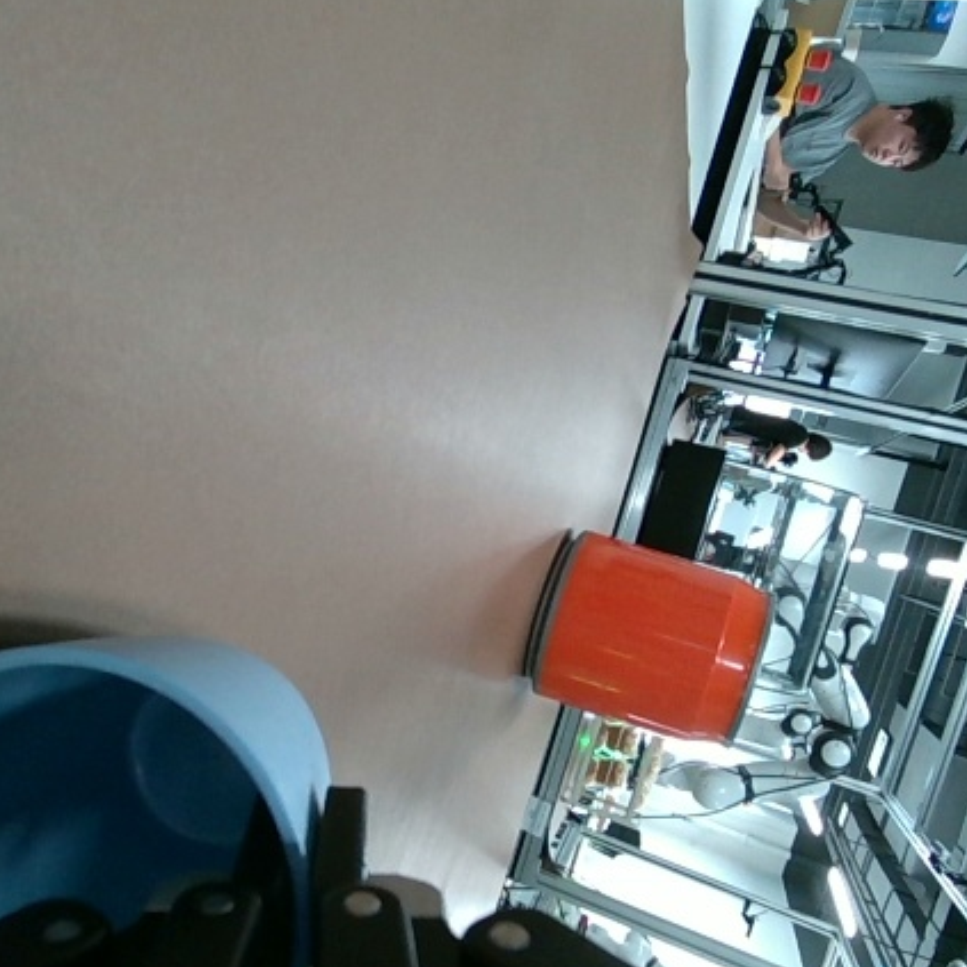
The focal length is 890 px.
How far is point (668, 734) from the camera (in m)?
0.86
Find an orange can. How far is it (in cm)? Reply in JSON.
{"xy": [650, 636], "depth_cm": 82.3}
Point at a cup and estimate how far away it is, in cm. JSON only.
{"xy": [74, 835], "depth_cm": 19.7}
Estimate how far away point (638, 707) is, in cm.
84.6
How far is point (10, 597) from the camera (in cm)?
17.9
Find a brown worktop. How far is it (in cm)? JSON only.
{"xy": [154, 298], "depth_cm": 19.6}
